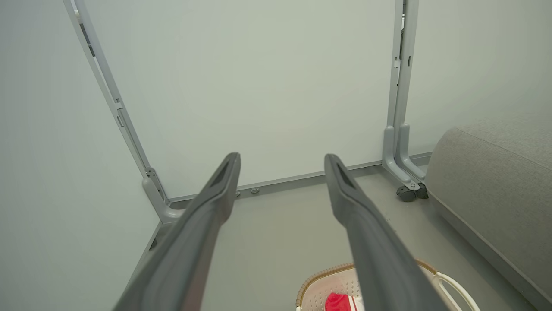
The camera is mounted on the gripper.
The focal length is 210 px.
Distance of the point at column 367, row 73 from the lens? Answer in a sentence. The point at column 367, row 73 has a depth from the camera of 749 mm.
Distance of the point at column 136, row 139 from the lens? Answer in a sentence. The point at column 136, row 139 has a depth from the camera of 732 mm.
Distance of the point at column 426, row 20 from the lens? Answer in a sentence. The point at column 426, row 20 has a depth from the camera of 693 mm.
Distance of the point at column 138, row 181 from the lens? Answer in a sentence. The point at column 138, row 181 has a depth from the camera of 659 mm.
